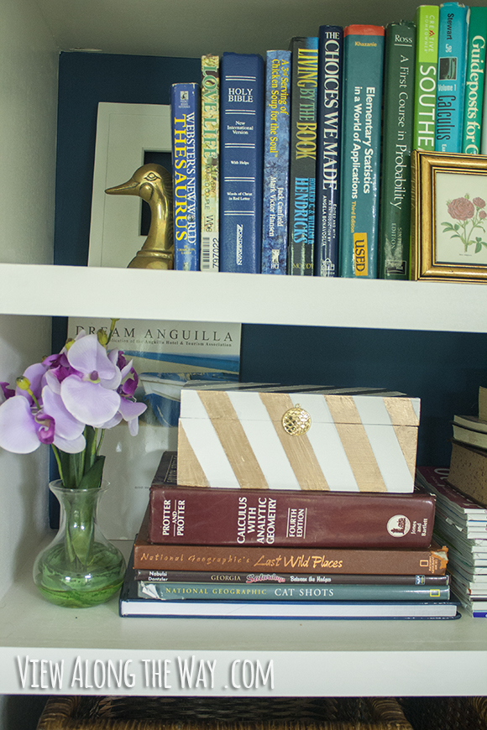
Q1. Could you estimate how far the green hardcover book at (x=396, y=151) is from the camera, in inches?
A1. I'd estimate 24.7in.

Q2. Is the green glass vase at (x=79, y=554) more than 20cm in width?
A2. No.

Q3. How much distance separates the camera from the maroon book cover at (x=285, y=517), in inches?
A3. It's 24.9in away.

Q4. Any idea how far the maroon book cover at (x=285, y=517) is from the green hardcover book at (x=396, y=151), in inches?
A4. Approximately 13.4in.

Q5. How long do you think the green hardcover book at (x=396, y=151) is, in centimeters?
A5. Around 22.7cm long.

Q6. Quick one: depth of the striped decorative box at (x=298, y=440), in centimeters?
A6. Roughly 63.7cm from the viewpoint.

